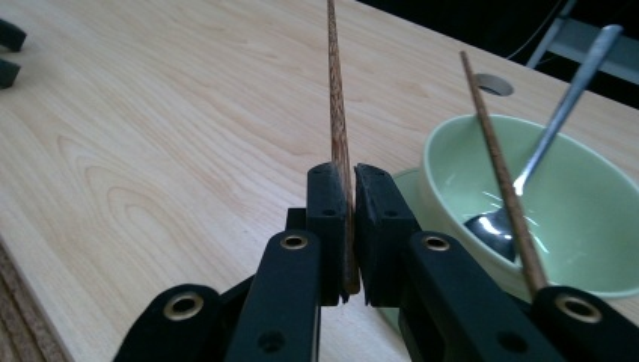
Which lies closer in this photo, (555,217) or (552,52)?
(555,217)

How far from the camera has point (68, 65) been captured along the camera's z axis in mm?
323

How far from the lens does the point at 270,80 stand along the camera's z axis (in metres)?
0.34

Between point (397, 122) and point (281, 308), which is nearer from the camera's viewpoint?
point (281, 308)

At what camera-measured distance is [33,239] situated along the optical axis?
195 mm

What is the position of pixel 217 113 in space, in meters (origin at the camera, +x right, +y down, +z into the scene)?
(-0.091, -0.060, 0.294)

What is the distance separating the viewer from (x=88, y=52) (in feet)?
1.13

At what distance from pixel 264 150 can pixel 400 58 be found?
0.786ft

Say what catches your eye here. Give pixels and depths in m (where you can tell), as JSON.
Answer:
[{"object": "brown wooden chopstick", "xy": [338, 128]}, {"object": "spoon", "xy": [550, 128], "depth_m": 0.204}]

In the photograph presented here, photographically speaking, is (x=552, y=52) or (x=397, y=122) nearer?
(x=397, y=122)

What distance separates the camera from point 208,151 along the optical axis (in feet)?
0.85

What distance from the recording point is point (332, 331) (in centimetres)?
17.6

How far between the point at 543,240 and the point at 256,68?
0.30 m

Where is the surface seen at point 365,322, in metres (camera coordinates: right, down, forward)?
(0.026, 0.078, 0.181)

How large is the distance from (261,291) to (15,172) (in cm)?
26.4

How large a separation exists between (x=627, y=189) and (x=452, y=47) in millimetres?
326

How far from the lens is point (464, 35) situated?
180.6cm

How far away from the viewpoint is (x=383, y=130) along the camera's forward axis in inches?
11.89
